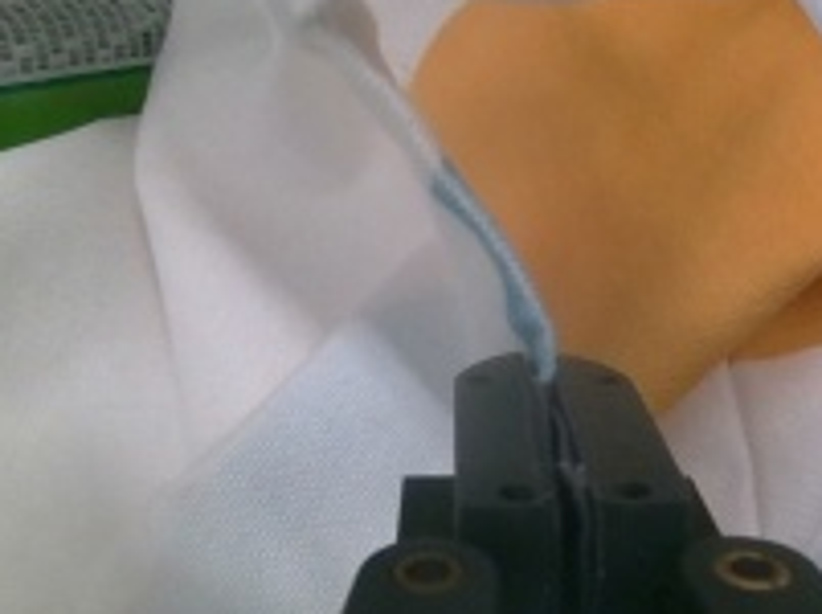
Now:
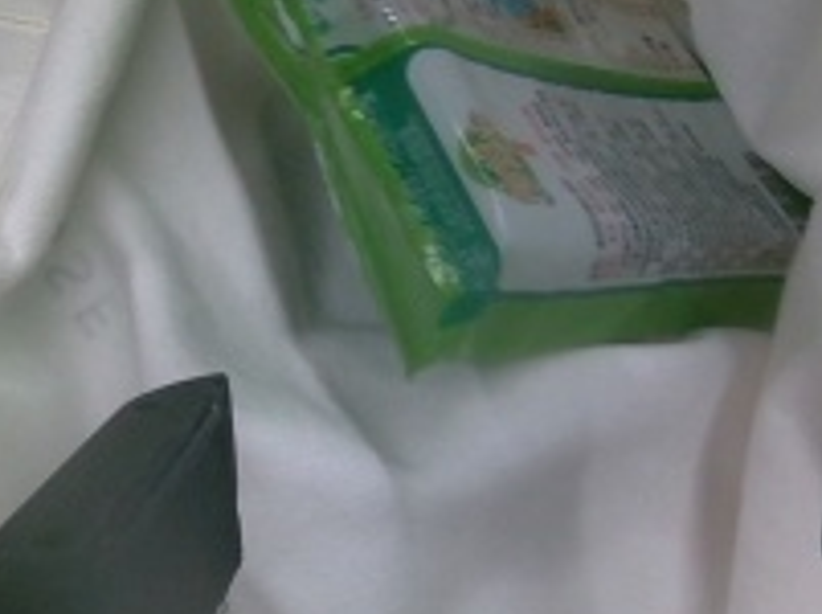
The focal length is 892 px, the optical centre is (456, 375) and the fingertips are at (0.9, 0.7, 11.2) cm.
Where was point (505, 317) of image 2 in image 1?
out of view
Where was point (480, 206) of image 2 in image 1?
out of view
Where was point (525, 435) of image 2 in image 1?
out of view
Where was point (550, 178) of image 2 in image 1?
out of view
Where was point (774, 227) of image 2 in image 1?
[151, 9]
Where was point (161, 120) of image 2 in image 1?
out of view
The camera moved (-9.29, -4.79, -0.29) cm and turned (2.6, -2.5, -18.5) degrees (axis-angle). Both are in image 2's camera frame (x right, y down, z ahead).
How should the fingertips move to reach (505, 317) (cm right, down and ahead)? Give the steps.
Match in image 1: out of view, so can't triangulate
Depth ≈ 14.0 cm
Right of the camera = (x − centre x) × depth ÷ focal length = (505 − 456) × 14.0 ÷ 892 = 0.8 cm
Down from the camera = (y − centre y) × depth ÷ focal length = (317 − 375) × 14.0 ÷ 892 = -0.9 cm
From the fingertips = (right, down, depth) − fingertips = (0.8, -0.9, 14.0) − (0.9, 0.7, 11.2) = (-0.1, -1.6, 2.8) cm
If I closed now, would that point be between the fingertips? no
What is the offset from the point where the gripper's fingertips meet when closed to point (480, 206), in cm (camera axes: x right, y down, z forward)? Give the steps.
Match in image 1: out of view, so can't triangulate
Depth ≈ 13.6 cm
Right of the camera = (x − centre x) × depth ÷ focal length = (480 − 456) × 13.6 ÷ 892 = 0.4 cm
Down from the camera = (y − centre y) × depth ÷ focal length = (206 − 375) × 13.6 ÷ 892 = -2.6 cm
From the fingertips = (right, down, depth) − fingertips = (0.4, -2.6, 13.6) − (0.9, 0.7, 11.2) = (-0.5, -3.3, 2.4) cm
If I closed now, would that point be between the fingertips? no
